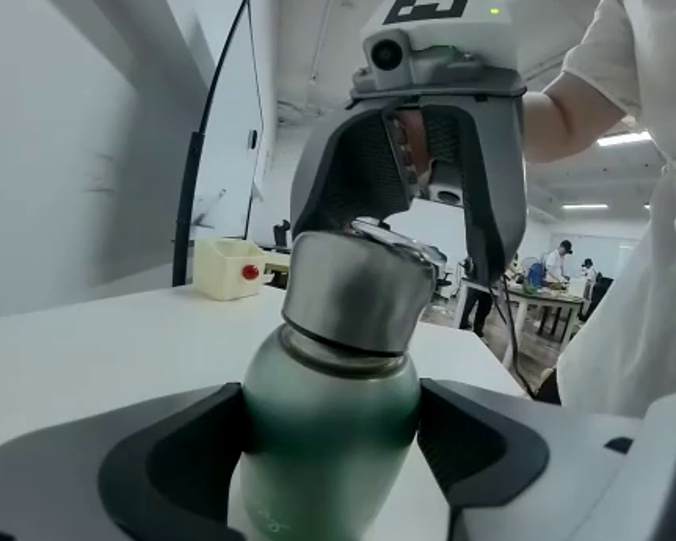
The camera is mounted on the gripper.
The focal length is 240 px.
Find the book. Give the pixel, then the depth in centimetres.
There isn't a book in this view.
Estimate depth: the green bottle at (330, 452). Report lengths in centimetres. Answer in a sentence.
The green bottle at (330, 452) sits 7.5 cm from the camera.
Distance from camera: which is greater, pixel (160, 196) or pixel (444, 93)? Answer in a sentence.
Between pixel (444, 93) and pixel (160, 196), the one that lies farther from the camera is pixel (160, 196).
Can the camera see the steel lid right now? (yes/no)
Yes.
